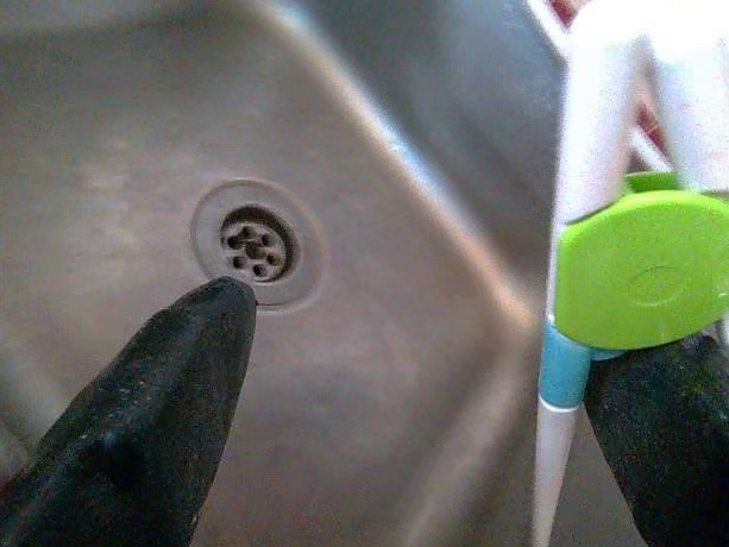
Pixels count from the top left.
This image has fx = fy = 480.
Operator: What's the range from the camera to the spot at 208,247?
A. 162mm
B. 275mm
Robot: B
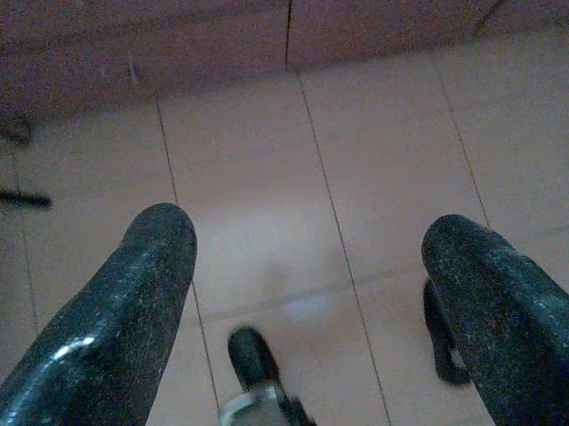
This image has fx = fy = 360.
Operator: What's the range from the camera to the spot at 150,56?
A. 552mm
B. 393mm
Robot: A
